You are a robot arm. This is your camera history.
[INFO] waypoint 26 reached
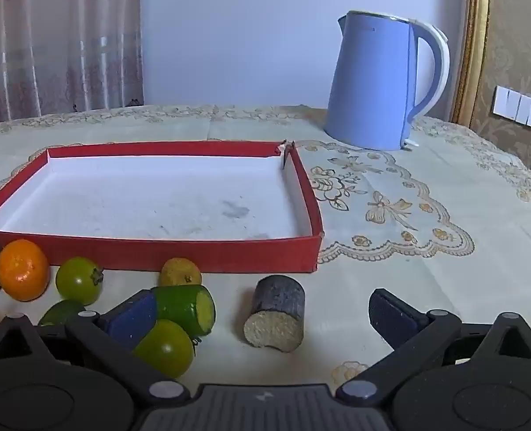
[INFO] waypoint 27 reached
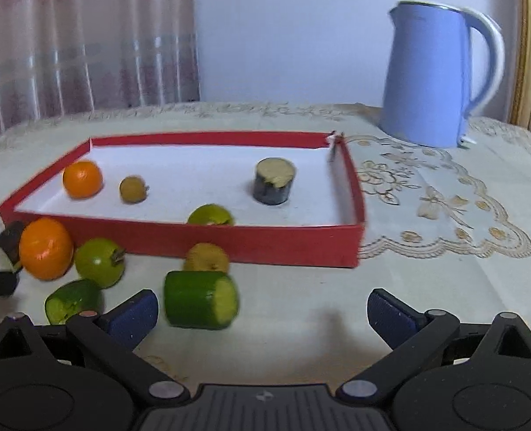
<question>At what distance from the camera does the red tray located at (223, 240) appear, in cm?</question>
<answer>approx. 21 cm</answer>
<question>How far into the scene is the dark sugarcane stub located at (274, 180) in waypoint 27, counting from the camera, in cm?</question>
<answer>approx. 27 cm</answer>
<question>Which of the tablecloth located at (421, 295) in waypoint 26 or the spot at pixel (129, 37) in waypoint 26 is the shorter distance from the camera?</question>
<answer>the tablecloth located at (421, 295) in waypoint 26</answer>
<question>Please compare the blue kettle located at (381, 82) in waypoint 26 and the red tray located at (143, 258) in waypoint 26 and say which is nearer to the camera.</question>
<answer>the red tray</answer>
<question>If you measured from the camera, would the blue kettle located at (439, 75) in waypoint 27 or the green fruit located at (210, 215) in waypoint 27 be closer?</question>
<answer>the green fruit</answer>
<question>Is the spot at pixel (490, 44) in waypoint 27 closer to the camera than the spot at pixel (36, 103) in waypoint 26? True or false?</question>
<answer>true</answer>
